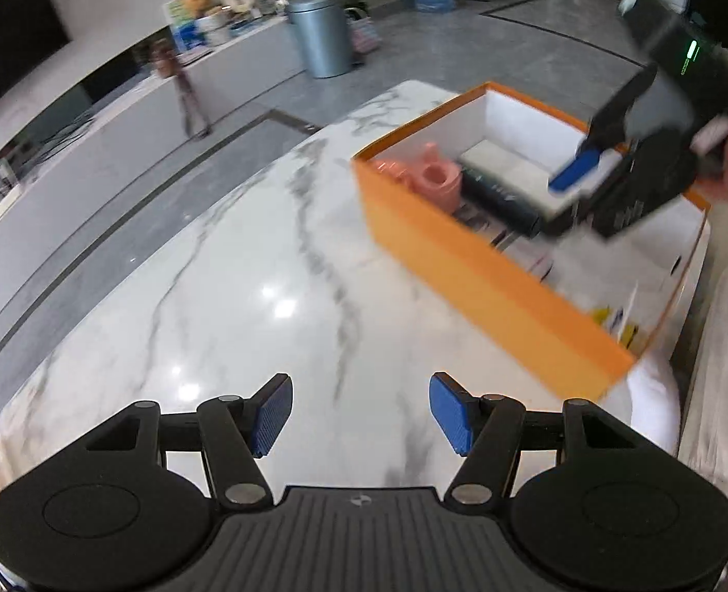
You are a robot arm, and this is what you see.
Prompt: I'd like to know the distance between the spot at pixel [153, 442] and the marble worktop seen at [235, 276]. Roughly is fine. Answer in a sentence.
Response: The distance is about 405 millimeters.

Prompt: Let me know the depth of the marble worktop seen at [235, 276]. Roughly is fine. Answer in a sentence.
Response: I'd estimate 458 millimeters.

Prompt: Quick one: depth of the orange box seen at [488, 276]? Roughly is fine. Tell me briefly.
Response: Approximately 304 millimeters.

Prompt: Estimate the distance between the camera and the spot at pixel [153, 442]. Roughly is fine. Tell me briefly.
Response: About 73 millimeters from the camera.

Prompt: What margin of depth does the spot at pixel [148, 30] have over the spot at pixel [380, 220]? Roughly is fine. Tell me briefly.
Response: Estimated 819 millimeters.

